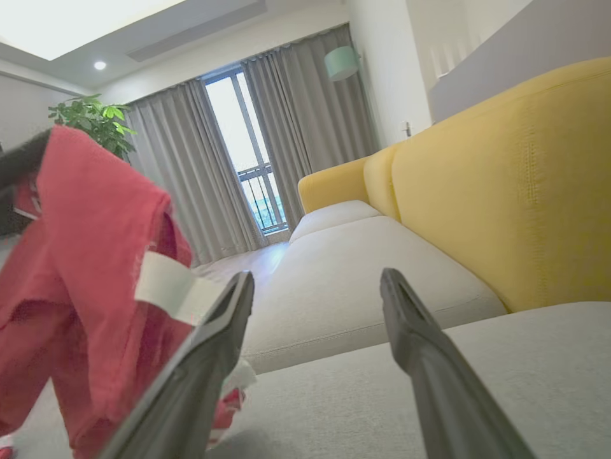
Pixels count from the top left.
Depth comparison of the yellow sofa backrest near (542,179) and the spot at pixel (284,143): the farther is the spot at pixel (284,143).
The picture puts the spot at pixel (158,421) at a depth of 0.06 m.
Seen from the camera, the spot at pixel (319,106) lies at a depth of 3.58 m.
Measured from the camera, the spot at pixel (135,118) is 3.78 m away.
The spot at pixel (363,119) sits 3.57 m from the camera.
In this image, the depth of the spot at pixel (464,430) is roughly 0.06 m.
In camera coordinates, the spot at pixel (382,80) has a depth of 2.62 m.
Straight-line distance, the yellow sofa backrest near (542,179) to the spot at pixel (319,106): 3.37 m.
